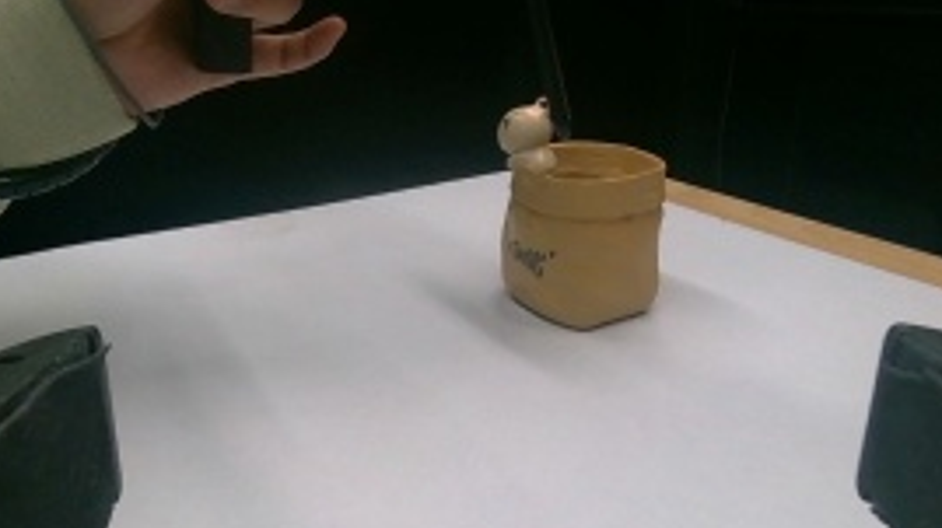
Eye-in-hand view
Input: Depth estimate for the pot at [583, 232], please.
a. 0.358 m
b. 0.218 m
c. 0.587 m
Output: a
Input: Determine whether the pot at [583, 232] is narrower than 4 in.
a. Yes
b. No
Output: a
